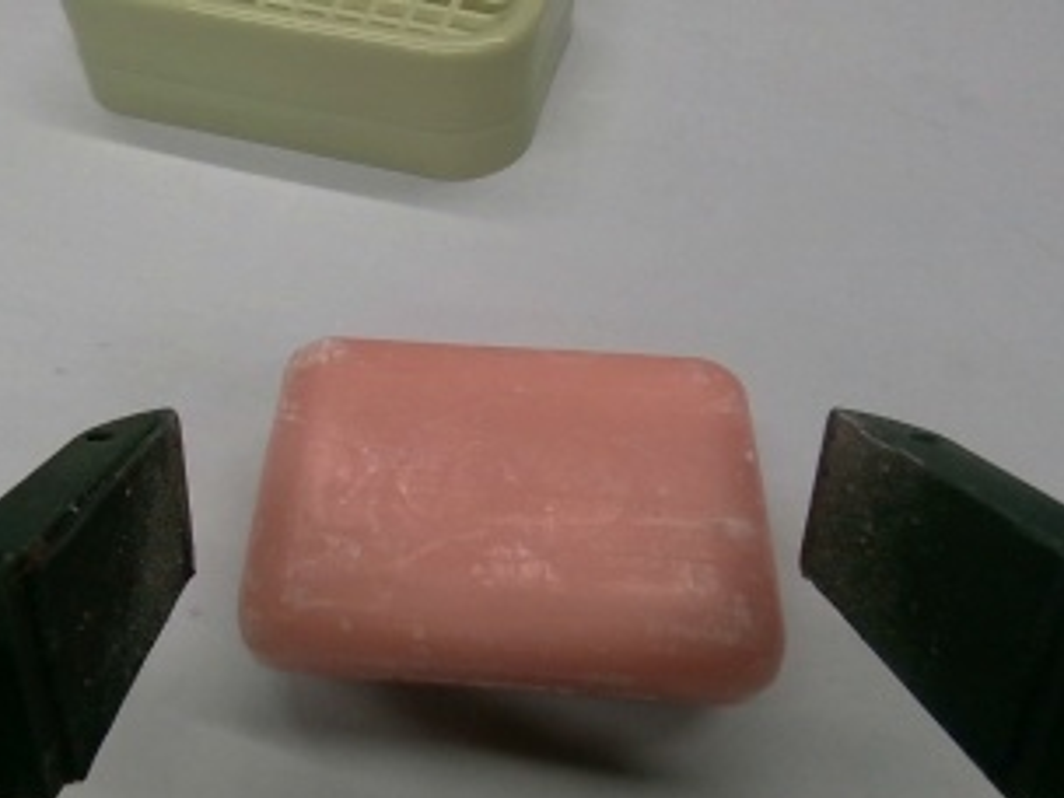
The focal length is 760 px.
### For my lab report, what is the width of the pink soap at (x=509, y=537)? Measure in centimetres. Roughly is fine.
Somewhere near 5 cm.

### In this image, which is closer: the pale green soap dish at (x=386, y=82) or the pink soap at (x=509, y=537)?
The pink soap is closer.

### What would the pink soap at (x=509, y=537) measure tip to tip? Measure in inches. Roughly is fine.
Roughly 3 in.

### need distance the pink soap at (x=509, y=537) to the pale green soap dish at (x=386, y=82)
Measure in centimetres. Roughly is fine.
About 11 cm.

